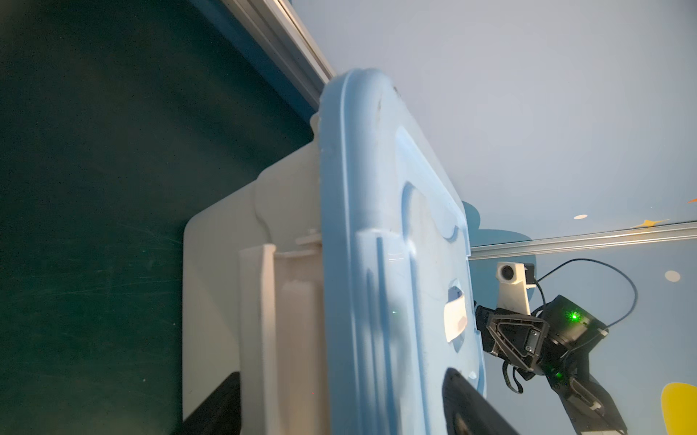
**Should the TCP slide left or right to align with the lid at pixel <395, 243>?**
right

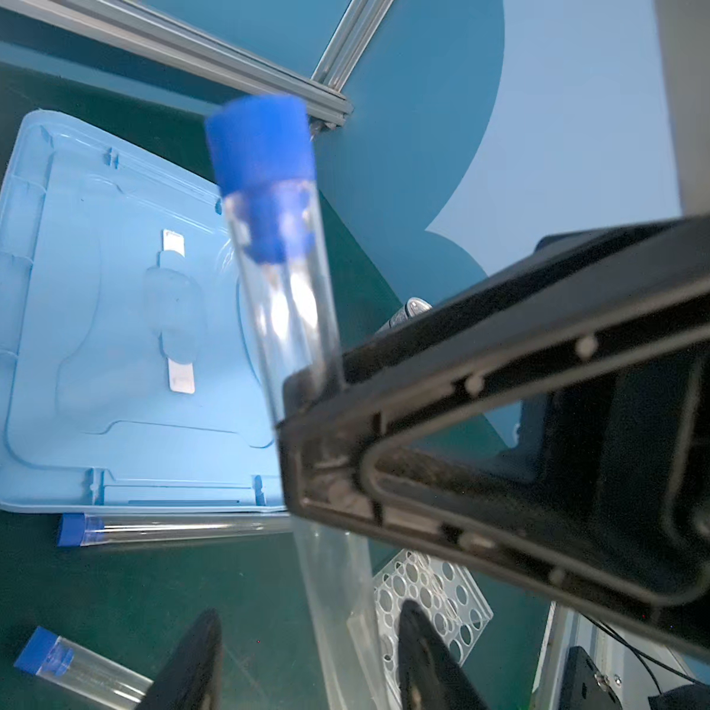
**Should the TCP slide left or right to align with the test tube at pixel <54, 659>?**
left

